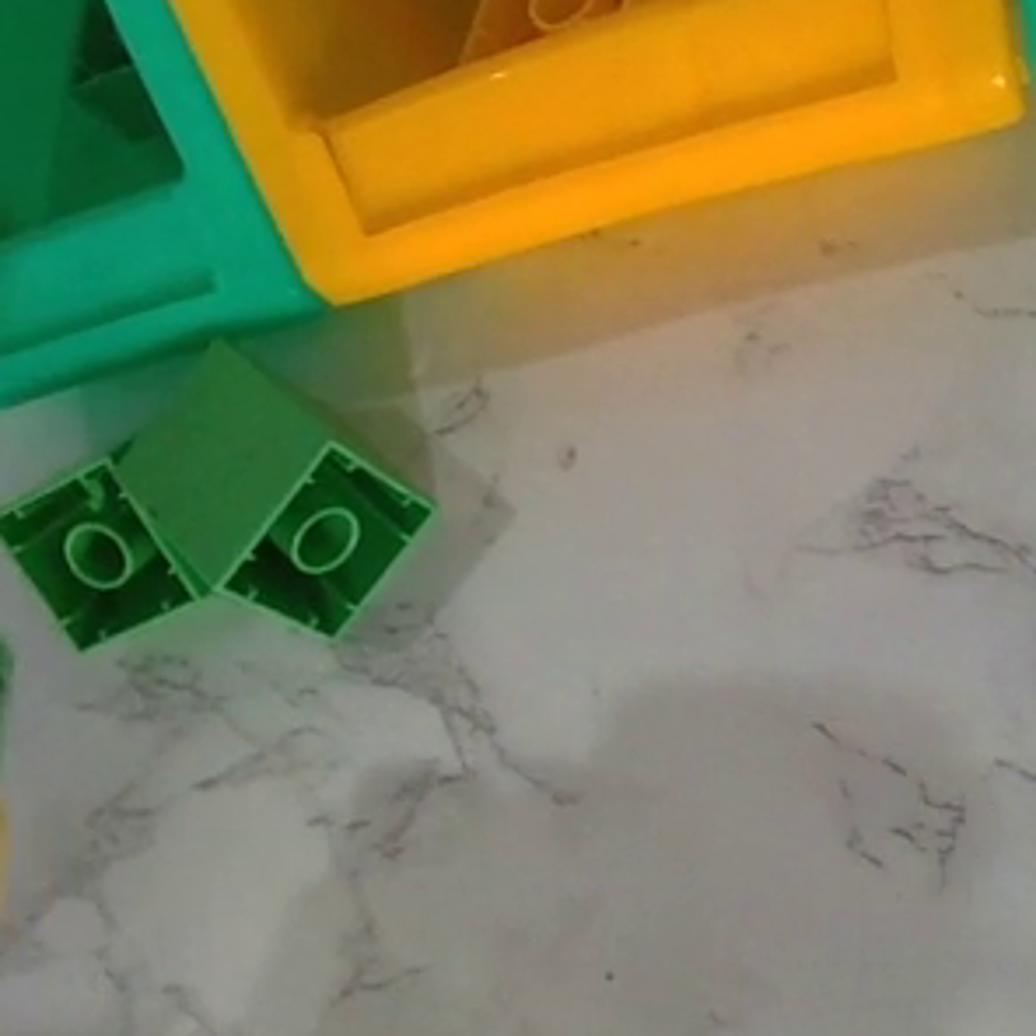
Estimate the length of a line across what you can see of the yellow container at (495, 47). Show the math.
Real size ≈ 12.5 cm
Edge pixels: (197, 47), (1016, 47)
Size in the image = 1016 - 197 = 819 px
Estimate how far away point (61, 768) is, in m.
0.27
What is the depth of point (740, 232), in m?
0.24
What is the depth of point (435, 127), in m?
0.21
